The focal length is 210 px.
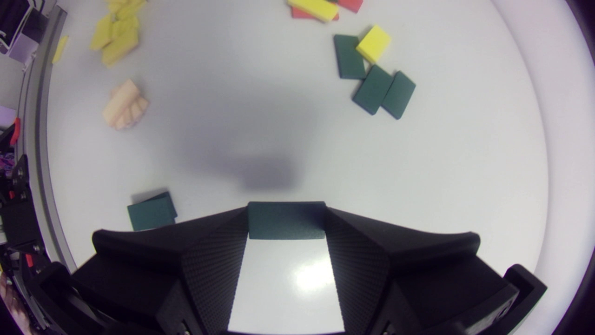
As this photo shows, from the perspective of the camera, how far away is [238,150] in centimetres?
15.1

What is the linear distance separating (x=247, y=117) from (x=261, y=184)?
0.163ft

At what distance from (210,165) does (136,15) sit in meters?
0.196

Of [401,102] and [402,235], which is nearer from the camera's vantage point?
[402,235]

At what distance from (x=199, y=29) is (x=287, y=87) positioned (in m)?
0.100

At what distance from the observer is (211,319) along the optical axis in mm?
67

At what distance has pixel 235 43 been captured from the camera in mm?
155

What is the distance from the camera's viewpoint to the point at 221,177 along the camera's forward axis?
0.149 m

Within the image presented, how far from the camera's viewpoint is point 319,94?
0.157m

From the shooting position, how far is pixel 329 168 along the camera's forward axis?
0.509 feet

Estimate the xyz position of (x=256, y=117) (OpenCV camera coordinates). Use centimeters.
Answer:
(-2.4, -2.9, 15.3)

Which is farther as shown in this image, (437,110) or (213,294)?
(437,110)

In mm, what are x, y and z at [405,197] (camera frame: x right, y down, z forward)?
(98, 35, 159)

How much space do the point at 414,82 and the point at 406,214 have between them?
12.1 cm

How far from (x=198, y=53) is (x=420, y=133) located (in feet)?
0.670

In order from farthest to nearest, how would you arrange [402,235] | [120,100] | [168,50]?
1. [168,50]
2. [120,100]
3. [402,235]

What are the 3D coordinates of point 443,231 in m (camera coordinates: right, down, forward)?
(0.154, 0.074, 0.162)

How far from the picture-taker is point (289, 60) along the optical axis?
0.157 metres

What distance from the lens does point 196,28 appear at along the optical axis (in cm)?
15.3

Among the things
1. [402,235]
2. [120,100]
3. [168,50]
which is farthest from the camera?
[168,50]

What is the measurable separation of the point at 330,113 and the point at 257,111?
0.179 ft

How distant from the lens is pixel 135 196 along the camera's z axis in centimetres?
14.2

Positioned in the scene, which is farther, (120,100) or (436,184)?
(436,184)
